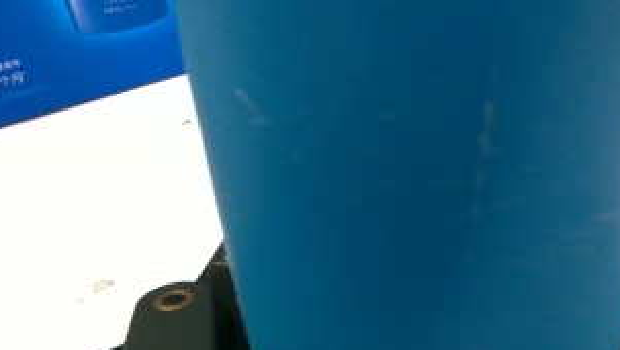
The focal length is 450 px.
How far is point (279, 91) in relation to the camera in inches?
1.60

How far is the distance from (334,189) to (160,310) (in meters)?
0.05

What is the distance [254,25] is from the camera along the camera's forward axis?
0.128 feet

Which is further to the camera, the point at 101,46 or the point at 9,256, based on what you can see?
the point at 101,46

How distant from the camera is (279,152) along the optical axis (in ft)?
0.14

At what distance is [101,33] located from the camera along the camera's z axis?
0.34 metres

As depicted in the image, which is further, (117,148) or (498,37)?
(117,148)

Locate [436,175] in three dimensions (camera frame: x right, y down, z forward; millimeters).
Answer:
(12, 0, 40)

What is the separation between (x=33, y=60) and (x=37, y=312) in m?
0.21

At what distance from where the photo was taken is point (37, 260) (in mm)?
205

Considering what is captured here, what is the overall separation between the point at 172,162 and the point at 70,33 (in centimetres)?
13.6

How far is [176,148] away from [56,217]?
0.252 ft

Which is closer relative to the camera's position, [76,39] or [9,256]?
[9,256]

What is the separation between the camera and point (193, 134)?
29.5 cm

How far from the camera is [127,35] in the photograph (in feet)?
1.14

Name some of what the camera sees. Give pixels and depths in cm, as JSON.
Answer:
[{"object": "blue box", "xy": [43, 33], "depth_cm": 31.7}]

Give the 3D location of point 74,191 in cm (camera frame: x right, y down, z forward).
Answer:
(-12.5, 0.9, 25.0)

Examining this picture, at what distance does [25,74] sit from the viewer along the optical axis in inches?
12.60
